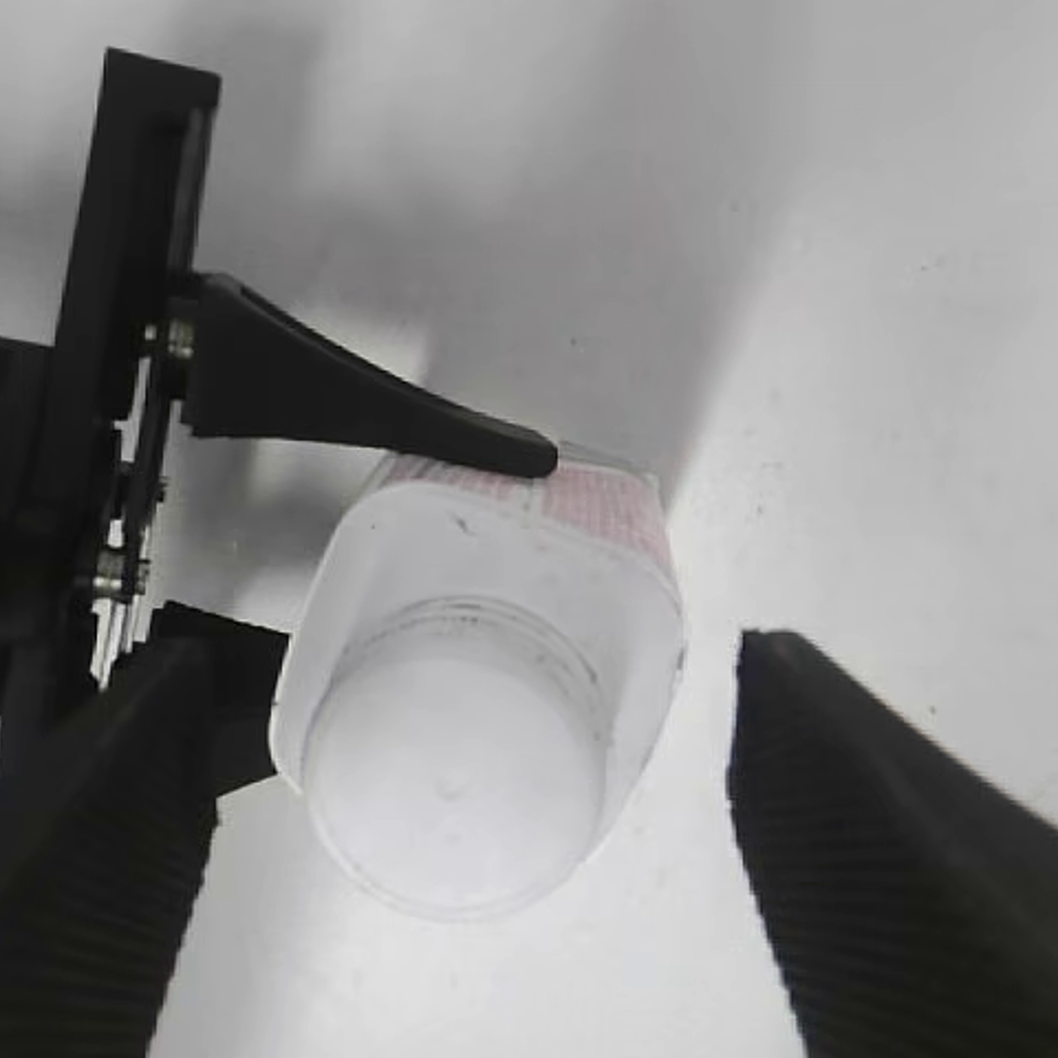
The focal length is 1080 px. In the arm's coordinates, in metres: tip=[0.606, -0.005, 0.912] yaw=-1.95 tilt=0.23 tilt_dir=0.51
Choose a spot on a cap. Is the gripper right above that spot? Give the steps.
Cap: pixel (461, 759)
Where the gripper would land: (492, 665)
Error right in the image ≈ -0.003 m
Error up in the image ≈ -0.011 m
Image right, in the arm's axes = (cos(yaw), sin(yaw)) = (cos(-1.95), sin(-1.95)) = (-0.370, -0.929)
Image up, in the arm's axes = (-sin(yaw), cos(yaw)) = (0.929, -0.370)
Move = error right × image right + error up × image up = -0.003 × (-0.370, -0.929) + (-0.011) × (0.929, -0.370) = (-0.009, 0.007) m
Target = tip + move = (0.606, -0.005) + (-0.009, 0.007) = (0.597, 0.002) m
Length of the move = √((-0.009)² + 0.007²) = 0.011 m
Lined up (within 0.02 m)? 0.011 < 0.02, so yes
